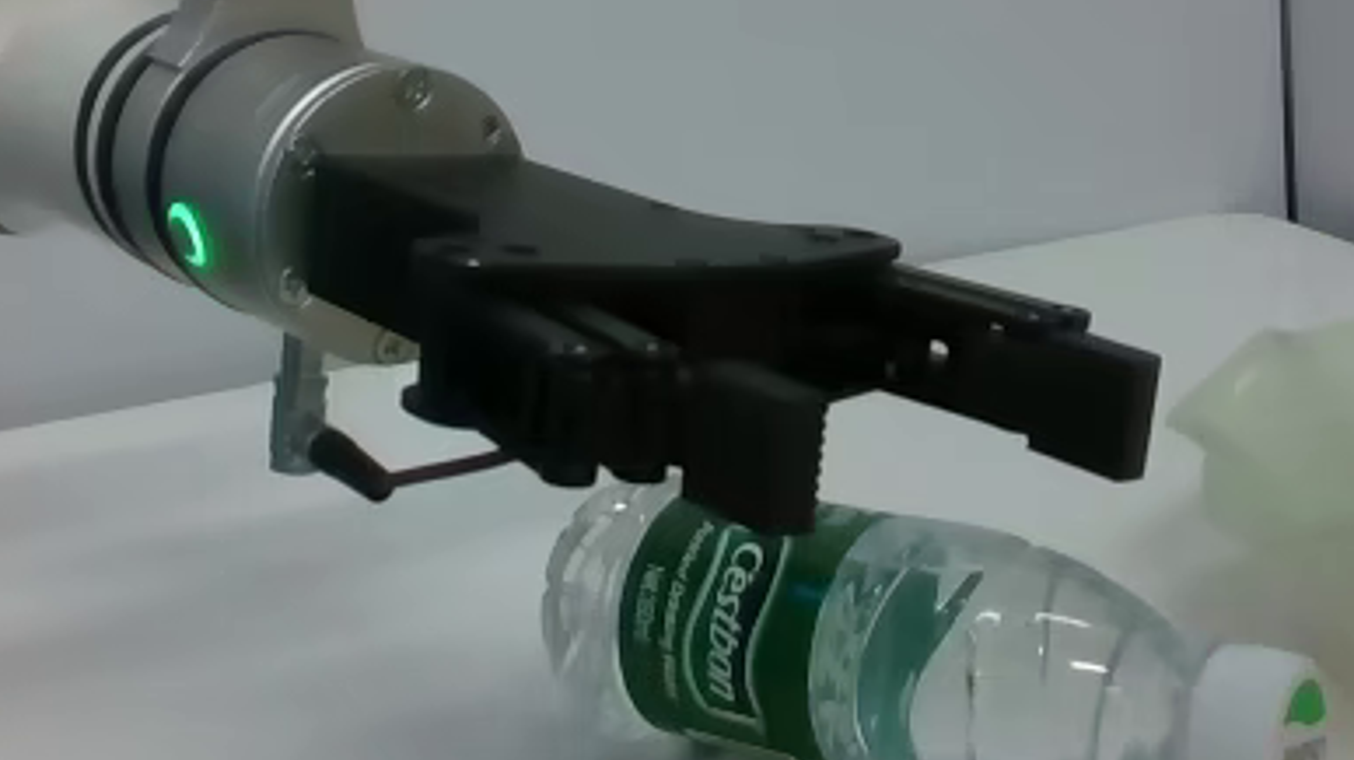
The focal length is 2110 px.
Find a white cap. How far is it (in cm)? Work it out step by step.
Position in the image: (1257, 698)
Edges: (1186, 730), (1325, 741)
Span in the image = √((1325 − 1186)² + (741 − 730)²) = 139 px
Actual span ≈ 2.8 cm
Depth = focal length × actual span ÷ span in the image = 2110 × 2.8 ÷ 139 = 42.5 cm
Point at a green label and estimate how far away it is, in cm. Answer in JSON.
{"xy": [722, 600], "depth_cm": 46.3}
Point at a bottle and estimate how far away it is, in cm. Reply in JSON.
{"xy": [949, 663], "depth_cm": 43.4}
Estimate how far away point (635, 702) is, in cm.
48.7
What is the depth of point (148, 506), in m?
0.71
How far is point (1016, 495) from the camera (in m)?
0.64
